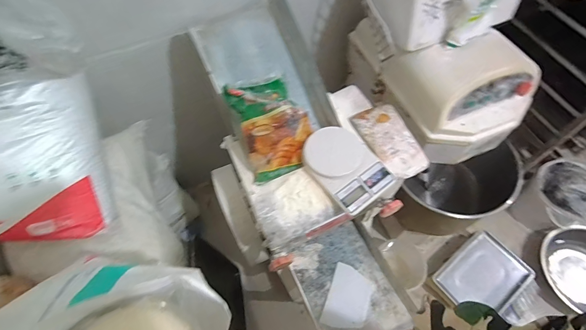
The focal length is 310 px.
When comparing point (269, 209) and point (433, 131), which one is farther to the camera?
point (433, 131)

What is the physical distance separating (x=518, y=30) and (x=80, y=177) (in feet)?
4.569

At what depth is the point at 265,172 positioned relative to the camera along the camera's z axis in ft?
2.501

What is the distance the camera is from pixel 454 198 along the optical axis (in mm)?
1308

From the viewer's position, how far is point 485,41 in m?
0.833

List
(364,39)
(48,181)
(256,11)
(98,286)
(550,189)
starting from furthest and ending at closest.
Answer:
(550,189) > (364,39) > (256,11) > (48,181) > (98,286)

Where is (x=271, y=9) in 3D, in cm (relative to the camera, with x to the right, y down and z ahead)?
(-6.1, -44.8, 88.4)

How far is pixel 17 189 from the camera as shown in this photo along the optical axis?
0.676 m

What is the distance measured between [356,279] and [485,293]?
0.632m

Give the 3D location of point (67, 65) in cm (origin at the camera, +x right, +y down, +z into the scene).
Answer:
(-49.2, -21.8, 66.8)

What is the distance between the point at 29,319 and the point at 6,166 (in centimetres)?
36.8

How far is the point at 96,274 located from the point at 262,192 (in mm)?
371

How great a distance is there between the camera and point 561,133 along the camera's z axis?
1.023 meters

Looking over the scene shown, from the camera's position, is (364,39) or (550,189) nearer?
(364,39)

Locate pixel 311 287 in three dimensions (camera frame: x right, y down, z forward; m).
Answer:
(0.061, 0.395, 0.989)

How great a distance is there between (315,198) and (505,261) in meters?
1.028

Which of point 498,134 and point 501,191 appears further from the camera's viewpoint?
point 501,191

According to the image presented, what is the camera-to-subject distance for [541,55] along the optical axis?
3.298 ft

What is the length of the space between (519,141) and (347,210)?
955 mm

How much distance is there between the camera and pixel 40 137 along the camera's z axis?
688mm

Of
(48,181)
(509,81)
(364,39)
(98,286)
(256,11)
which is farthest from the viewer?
(364,39)

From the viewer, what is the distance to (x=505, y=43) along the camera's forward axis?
832 millimetres

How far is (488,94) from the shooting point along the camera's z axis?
0.811 meters
